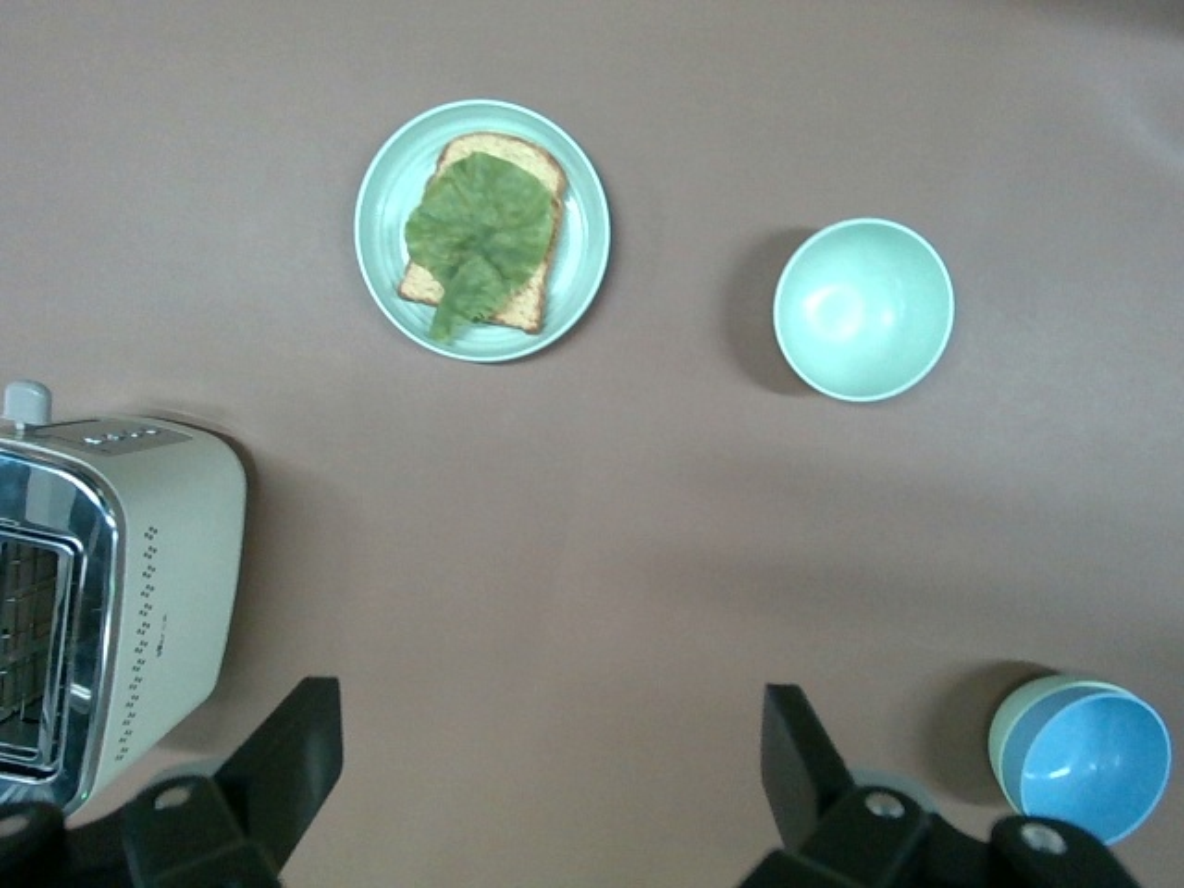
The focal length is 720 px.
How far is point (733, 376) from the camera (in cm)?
59.6
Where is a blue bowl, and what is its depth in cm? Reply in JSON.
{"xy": [1086, 753], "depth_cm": 61.2}
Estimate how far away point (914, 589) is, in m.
0.62
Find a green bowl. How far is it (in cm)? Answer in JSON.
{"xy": [864, 291], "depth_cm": 57.2}
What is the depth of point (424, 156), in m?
0.56
